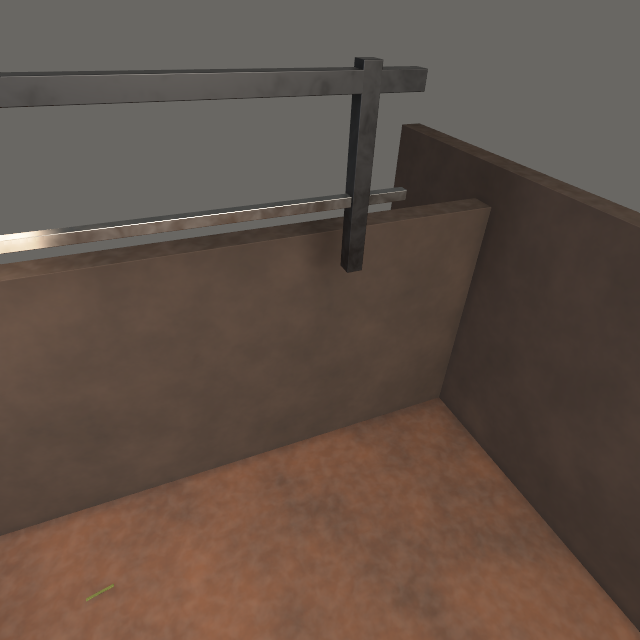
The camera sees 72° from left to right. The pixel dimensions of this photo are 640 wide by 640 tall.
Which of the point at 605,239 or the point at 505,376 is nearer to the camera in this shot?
the point at 605,239

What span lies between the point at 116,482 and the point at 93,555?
0.256 meters

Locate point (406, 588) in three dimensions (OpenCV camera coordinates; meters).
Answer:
(0.307, 0.953, 1.553)

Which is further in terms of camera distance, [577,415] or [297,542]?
[297,542]

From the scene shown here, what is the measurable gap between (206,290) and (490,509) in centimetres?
144.0

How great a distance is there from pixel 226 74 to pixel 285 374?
1.134 meters

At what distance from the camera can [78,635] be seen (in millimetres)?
1408

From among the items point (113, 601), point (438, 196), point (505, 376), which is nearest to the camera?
point (113, 601)

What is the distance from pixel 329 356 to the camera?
5.926 feet

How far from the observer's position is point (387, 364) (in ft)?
6.514

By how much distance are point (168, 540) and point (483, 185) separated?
1824mm

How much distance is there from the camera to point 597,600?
5.059 ft

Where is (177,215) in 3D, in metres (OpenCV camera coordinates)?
(-0.339, -0.248, 1.040)

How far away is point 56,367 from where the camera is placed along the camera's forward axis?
4.442 ft

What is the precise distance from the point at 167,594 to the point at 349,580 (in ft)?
2.085

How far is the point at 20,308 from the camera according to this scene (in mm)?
1211

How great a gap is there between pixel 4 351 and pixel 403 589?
1.511 m

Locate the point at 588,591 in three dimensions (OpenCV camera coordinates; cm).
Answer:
(96.0, 97.1, 156.5)

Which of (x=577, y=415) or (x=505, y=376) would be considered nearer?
(x=577, y=415)

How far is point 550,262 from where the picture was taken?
4.901 feet

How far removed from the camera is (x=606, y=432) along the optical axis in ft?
4.687

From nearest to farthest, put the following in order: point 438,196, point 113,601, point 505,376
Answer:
1. point 113,601
2. point 505,376
3. point 438,196

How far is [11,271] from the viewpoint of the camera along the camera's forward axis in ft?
3.908
